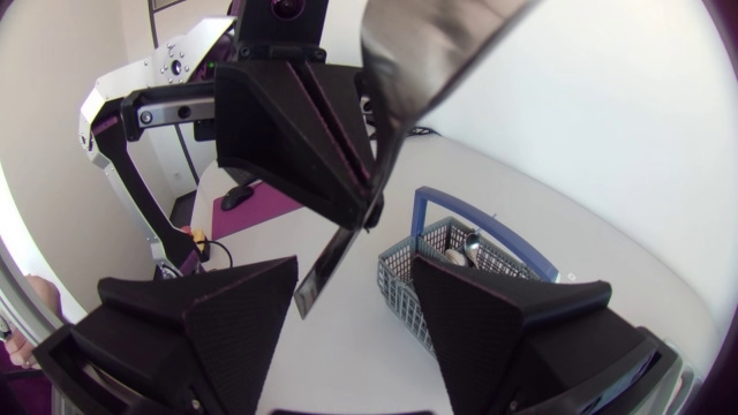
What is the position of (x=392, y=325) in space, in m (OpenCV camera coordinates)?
(0.055, 0.213, 0.386)

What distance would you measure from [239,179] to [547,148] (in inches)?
40.96

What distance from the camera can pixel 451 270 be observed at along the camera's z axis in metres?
0.083

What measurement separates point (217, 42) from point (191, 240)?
36.0cm

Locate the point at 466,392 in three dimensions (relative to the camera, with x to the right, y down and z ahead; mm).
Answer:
(35, 64, 61)

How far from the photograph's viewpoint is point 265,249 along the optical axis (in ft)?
1.918

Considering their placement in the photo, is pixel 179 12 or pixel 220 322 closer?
pixel 220 322

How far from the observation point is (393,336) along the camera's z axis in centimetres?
36.8

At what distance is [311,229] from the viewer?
62.7cm

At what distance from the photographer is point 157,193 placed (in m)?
2.076

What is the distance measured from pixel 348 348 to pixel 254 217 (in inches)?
18.89

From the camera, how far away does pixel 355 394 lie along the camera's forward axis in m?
0.291

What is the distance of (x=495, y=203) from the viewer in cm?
61.3

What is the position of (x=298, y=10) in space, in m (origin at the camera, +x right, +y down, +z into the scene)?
(-0.031, -0.095, 0.109)

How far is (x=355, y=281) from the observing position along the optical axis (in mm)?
476

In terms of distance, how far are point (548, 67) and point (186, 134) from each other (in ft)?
9.670

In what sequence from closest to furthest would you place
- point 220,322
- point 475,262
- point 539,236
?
point 220,322
point 475,262
point 539,236

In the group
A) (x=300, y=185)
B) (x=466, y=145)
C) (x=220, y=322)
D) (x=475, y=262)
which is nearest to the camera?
(x=220, y=322)

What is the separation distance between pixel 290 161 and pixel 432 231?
0.353 meters

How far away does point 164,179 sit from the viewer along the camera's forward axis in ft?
7.501

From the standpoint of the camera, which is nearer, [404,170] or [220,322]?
[220,322]

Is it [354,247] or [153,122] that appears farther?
[354,247]

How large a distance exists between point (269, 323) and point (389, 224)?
0.539 metres
